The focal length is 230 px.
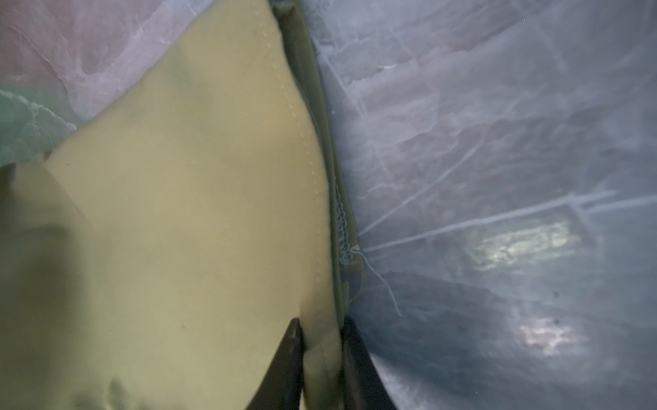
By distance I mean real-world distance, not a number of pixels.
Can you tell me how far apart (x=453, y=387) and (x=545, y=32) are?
110 mm

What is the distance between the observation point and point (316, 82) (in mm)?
92

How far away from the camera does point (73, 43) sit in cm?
17.7

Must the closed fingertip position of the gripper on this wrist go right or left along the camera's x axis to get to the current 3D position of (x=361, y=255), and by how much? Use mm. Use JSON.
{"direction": "right", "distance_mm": 17}

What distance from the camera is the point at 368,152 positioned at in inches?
3.48

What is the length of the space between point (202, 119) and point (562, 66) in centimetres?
13.0

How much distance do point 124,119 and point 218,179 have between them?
92 mm

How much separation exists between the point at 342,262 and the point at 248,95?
0.248 feet

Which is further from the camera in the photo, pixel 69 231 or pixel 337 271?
pixel 69 231

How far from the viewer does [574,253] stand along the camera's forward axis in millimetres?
66

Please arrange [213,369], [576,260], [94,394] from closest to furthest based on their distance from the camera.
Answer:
[576,260] < [213,369] < [94,394]

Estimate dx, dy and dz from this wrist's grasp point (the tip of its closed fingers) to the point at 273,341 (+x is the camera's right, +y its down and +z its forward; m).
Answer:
(-0.021, 0.012, 0.014)

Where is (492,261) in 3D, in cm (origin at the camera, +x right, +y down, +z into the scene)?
(5.6, 1.9, 7.4)

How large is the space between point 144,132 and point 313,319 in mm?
133

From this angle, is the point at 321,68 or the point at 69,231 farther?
the point at 69,231

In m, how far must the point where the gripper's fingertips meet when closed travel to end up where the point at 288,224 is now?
0.042

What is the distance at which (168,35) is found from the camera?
0.421 feet

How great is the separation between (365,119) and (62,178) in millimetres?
238

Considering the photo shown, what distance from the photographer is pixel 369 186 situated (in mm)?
89

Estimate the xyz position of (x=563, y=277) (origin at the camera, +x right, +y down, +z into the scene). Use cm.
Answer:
(7.1, 2.2, 6.7)

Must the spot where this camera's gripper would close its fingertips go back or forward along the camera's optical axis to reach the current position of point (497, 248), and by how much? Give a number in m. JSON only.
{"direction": "back", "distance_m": 0.021}

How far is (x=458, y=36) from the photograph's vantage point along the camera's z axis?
0.242ft

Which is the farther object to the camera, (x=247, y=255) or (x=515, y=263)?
(x=247, y=255)

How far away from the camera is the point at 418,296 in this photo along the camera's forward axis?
0.278 ft

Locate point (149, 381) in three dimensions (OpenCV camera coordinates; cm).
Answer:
(-10.6, 10.6, 14.3)

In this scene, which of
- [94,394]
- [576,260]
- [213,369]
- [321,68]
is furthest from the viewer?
[94,394]

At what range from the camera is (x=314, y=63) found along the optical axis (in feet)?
0.301
